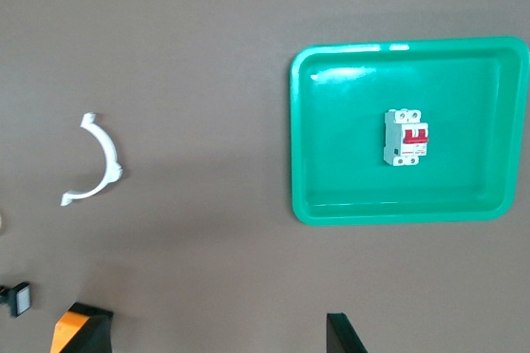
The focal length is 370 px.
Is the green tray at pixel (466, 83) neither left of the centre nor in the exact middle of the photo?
yes
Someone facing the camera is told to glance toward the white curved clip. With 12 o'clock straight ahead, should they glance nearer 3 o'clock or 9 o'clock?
3 o'clock
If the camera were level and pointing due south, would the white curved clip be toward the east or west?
east
